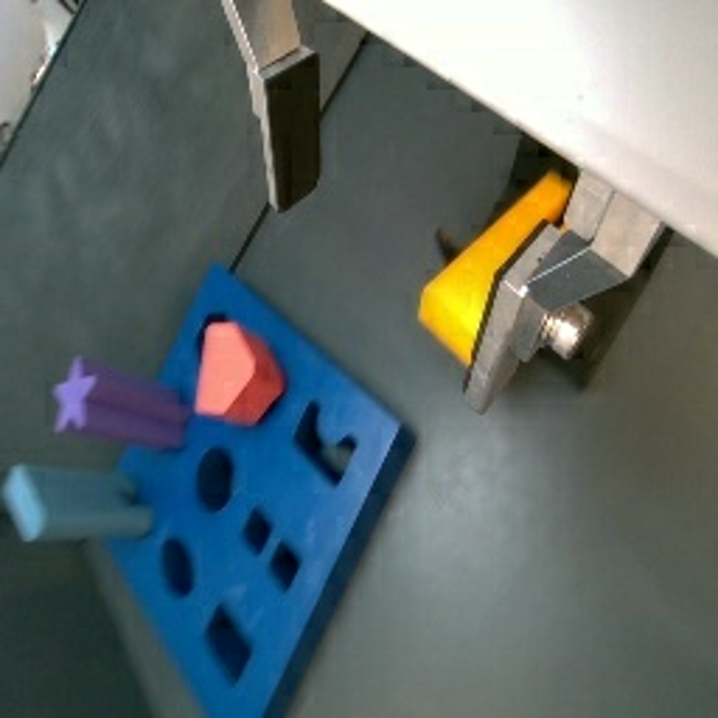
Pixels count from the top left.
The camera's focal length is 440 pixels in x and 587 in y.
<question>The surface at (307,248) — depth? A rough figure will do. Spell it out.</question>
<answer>Eighteen inches</answer>
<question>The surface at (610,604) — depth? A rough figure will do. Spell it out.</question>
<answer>Twelve inches</answer>
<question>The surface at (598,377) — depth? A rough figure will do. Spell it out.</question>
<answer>Thirteen inches</answer>
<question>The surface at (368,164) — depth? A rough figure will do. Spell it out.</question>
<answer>Seventeen inches</answer>
